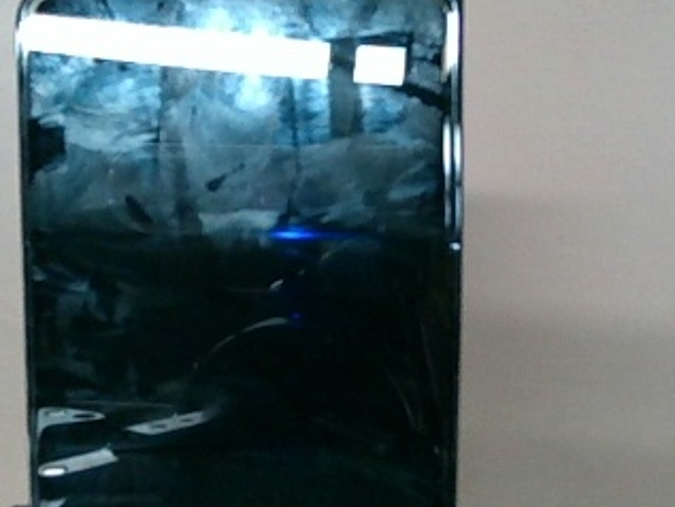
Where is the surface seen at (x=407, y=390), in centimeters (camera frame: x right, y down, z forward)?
(1.1, 2.2, 13.1)

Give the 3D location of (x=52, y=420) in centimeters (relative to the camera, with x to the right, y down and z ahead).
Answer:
(-4.7, 2.7, 13.4)

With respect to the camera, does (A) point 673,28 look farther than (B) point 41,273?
Yes

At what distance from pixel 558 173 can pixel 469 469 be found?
130 mm

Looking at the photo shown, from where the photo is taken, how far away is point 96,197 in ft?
0.423

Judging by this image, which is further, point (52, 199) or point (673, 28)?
point (673, 28)

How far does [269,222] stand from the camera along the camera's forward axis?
0.129 m

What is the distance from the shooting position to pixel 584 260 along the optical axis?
34.7cm

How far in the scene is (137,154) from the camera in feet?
0.419

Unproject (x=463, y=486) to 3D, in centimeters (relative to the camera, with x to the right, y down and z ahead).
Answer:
(5.3, 9.9, 35.4)

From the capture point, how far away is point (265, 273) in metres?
0.130

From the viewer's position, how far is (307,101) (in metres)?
0.126

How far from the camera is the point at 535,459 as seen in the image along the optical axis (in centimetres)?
35.5

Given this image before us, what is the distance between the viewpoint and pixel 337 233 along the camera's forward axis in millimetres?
128

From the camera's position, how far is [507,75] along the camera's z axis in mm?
335

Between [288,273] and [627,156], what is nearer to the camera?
[288,273]

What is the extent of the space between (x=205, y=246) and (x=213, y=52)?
0.099ft

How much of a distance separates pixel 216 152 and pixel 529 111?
0.235 meters

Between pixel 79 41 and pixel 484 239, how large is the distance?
0.789 ft

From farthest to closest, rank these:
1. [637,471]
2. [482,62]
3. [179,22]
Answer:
[637,471] → [482,62] → [179,22]

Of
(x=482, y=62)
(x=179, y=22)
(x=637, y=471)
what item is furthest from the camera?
(x=637, y=471)

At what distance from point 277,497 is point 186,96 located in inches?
2.58

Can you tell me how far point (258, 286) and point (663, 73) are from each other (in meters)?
0.268
